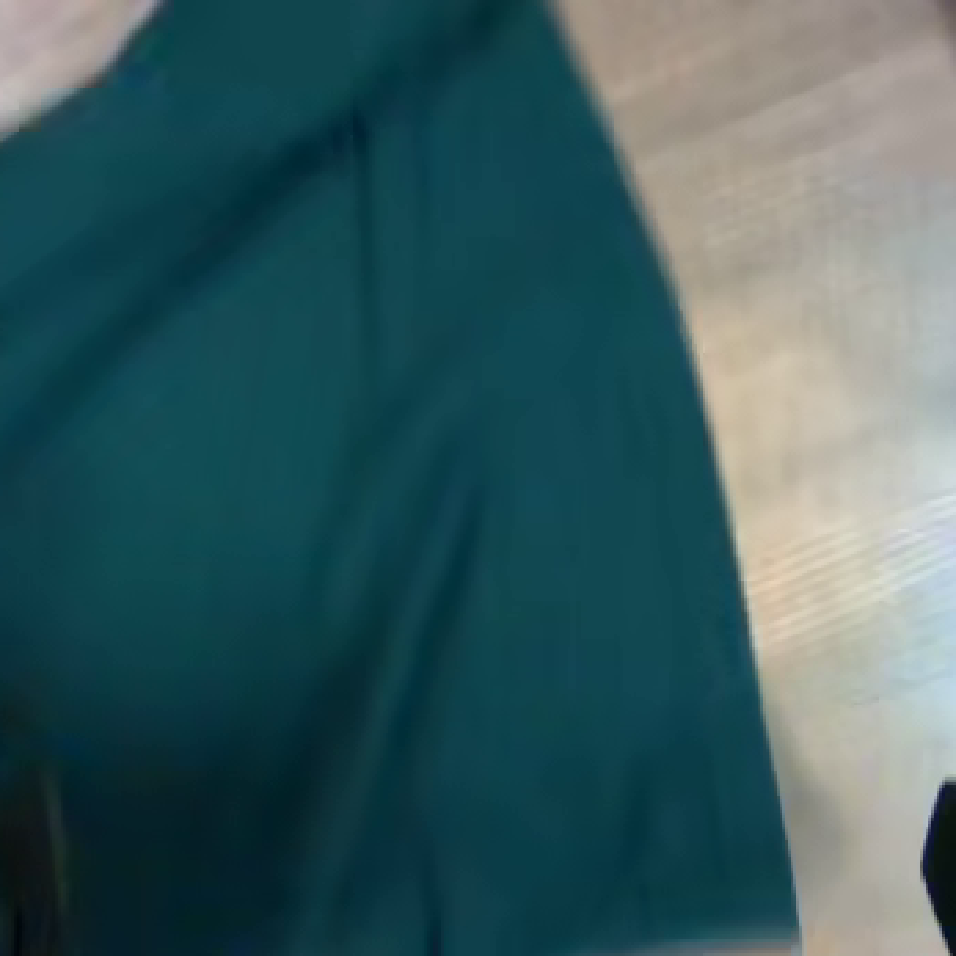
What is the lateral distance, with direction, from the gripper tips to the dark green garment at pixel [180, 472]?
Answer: left 10.4 cm
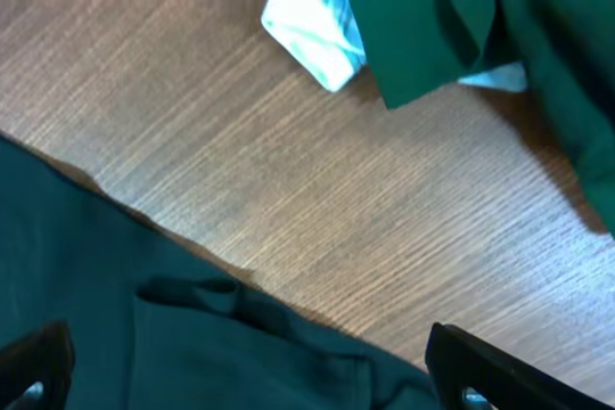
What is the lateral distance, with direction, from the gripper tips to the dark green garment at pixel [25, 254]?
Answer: left 14.8 cm
